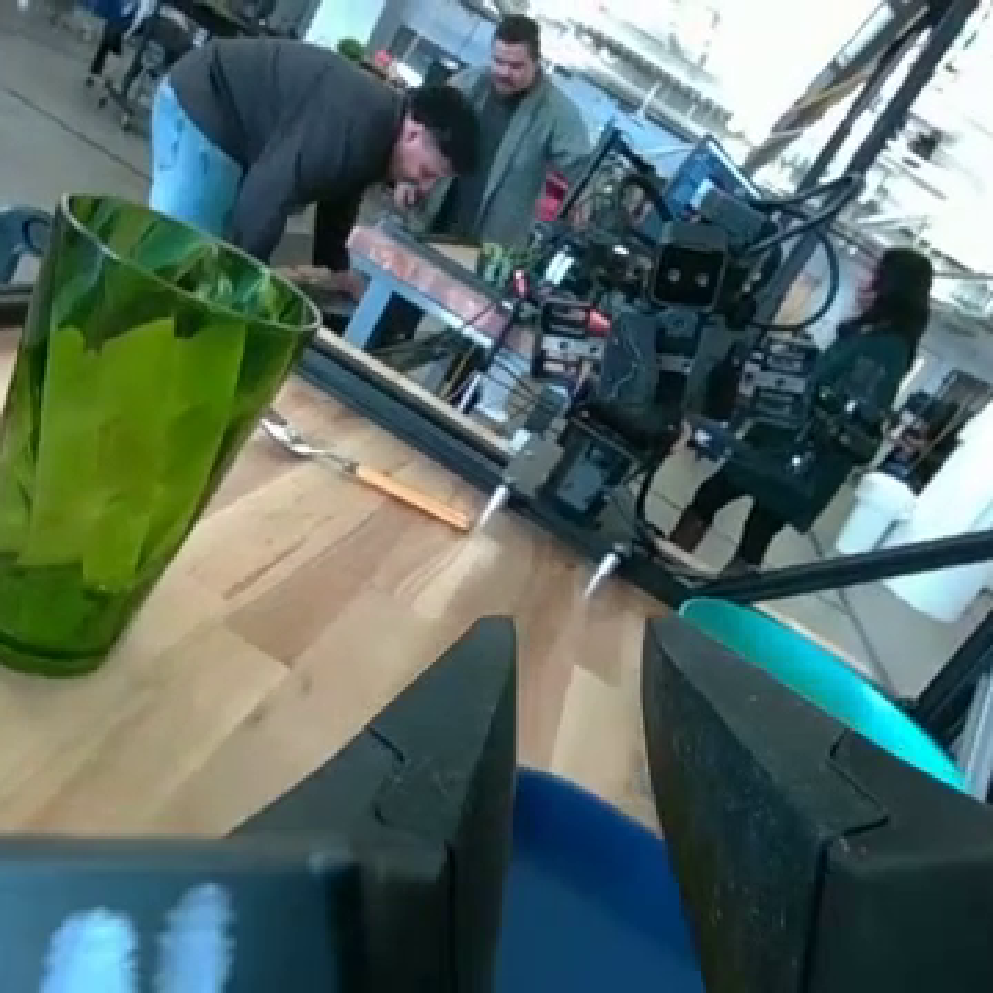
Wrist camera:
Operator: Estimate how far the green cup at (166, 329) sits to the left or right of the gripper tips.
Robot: The sideways correction needed to align the end effector with the green cup at (166, 329) is 11.5 cm to the left.
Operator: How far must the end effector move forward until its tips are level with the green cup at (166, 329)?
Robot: Depth-wise, along the approach, the green cup at (166, 329) lies in front of the fingers by 17.8 cm.
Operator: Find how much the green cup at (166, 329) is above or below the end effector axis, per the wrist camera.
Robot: In the gripper frame, the vertical correction needed to align with the green cup at (166, 329) is 1.2 cm up.
